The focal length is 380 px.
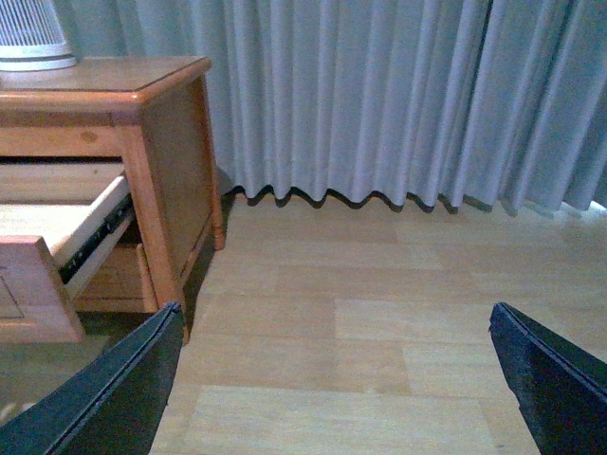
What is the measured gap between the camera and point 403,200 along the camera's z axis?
48.86 inches

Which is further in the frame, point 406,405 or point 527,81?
point 527,81

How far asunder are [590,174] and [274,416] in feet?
3.750

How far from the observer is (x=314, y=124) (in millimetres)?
1087

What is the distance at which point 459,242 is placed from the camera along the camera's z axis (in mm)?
1115

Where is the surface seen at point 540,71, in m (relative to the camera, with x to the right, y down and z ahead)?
(0.639, -0.435, 1.012)

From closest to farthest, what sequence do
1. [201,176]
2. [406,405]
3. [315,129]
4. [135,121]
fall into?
1. [135,121]
2. [406,405]
3. [201,176]
4. [315,129]

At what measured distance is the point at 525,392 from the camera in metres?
0.087

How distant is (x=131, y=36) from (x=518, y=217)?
1.276 meters

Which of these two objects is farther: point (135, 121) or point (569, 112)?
point (569, 112)

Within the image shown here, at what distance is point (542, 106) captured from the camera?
105.3 cm

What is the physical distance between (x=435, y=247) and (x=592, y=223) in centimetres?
57.3

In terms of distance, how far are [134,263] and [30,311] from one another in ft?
0.805

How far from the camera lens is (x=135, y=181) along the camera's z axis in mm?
565

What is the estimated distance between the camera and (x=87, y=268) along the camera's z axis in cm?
45.9

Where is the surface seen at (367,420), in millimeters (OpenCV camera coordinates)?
(108, 320, 638)

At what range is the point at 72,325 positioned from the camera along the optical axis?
414mm
